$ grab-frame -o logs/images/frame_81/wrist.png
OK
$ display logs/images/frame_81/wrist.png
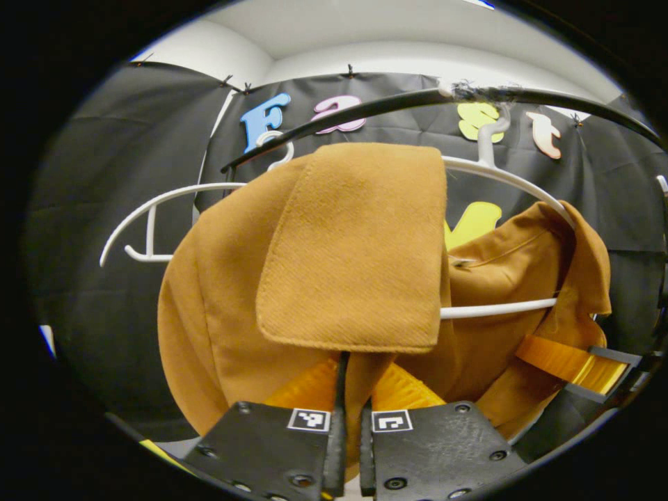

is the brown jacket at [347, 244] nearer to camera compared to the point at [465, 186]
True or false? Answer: True
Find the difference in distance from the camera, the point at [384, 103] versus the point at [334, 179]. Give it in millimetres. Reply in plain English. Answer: Just about 54 mm.
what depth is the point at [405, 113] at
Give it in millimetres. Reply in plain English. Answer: Looks like 591 mm.
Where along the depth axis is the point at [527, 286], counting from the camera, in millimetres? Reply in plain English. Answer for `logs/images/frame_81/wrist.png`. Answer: Close to 109 mm.
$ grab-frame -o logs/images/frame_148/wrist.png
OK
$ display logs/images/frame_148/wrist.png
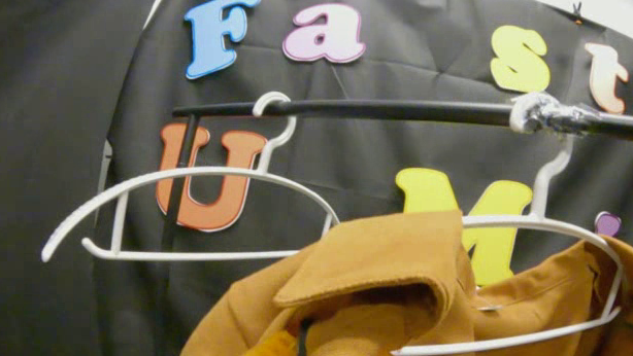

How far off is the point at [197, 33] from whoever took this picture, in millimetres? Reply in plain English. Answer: Its depth is about 803 mm.
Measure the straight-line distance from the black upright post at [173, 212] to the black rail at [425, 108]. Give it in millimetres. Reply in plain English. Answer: It's about 322 mm.
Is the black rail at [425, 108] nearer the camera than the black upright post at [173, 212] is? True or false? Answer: True
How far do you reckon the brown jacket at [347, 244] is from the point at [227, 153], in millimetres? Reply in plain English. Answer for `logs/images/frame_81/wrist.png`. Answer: Somewhere around 923 mm.
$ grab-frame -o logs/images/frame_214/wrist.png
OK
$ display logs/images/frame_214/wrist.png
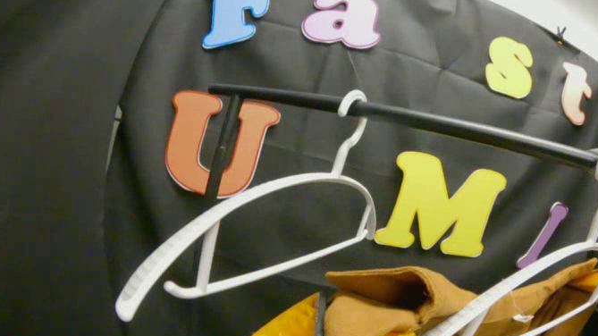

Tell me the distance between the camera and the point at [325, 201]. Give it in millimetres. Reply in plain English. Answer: Around 650 mm.
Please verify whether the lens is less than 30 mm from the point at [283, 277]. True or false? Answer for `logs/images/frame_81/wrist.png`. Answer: False
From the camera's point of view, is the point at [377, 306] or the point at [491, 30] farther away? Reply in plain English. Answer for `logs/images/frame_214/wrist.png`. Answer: It's the point at [491, 30].
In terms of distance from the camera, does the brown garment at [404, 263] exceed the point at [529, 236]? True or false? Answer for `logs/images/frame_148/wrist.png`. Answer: False
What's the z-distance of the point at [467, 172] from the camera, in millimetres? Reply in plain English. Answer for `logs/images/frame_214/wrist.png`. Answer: Roughly 618 mm.
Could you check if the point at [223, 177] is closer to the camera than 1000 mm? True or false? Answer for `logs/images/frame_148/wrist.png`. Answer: True
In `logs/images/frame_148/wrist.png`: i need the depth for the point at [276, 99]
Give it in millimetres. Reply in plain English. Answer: Close to 290 mm.
